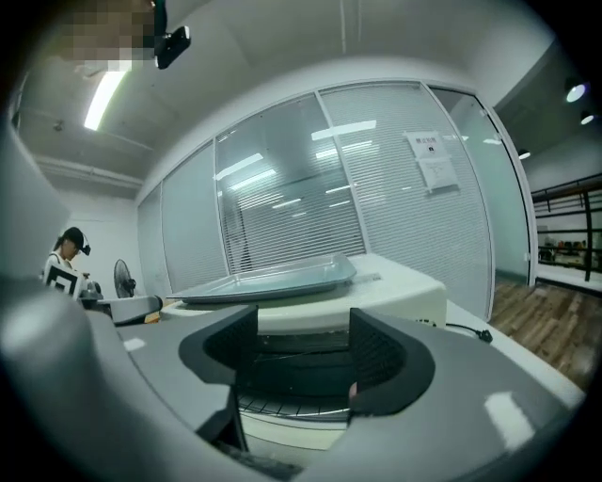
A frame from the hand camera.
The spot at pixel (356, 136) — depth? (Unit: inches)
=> Maybe 33.5 inches.
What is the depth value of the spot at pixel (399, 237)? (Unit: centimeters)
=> 79.8 centimeters or so.
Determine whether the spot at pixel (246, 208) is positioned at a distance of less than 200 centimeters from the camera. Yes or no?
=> yes
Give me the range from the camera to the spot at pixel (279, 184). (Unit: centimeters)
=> Close to 99.7 centimeters.
